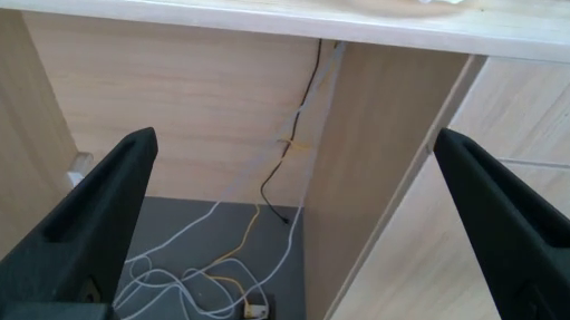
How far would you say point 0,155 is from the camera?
787 millimetres

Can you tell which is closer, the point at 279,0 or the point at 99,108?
the point at 279,0

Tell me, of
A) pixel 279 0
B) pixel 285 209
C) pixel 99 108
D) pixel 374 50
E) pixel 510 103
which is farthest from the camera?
pixel 285 209

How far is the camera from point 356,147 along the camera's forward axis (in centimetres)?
70.9

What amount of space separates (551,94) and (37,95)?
1017 mm

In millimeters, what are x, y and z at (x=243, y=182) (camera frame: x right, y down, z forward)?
(-134, 75, 1225)

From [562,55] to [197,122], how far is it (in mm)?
853

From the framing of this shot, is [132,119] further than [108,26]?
Yes

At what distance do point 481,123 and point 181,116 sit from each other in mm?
800

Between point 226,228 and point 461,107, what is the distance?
0.978 m

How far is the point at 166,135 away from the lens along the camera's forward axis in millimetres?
1076

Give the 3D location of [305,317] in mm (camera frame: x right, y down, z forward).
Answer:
(59, 458, 1096)

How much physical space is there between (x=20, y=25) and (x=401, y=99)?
2.743ft

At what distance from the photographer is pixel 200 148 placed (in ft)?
3.655

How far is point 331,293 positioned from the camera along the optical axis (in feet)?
2.669

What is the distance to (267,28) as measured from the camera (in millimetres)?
311

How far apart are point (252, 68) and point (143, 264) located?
0.694 meters

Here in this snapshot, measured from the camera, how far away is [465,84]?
14.55 inches

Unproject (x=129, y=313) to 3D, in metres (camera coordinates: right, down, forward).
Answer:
(-0.440, 0.438, 1.055)

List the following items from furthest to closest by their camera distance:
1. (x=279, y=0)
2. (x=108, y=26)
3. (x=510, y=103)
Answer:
(x=108, y=26), (x=510, y=103), (x=279, y=0)

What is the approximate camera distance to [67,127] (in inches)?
41.08

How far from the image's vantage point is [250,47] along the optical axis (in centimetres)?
86.5

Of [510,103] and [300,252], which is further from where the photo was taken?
[300,252]
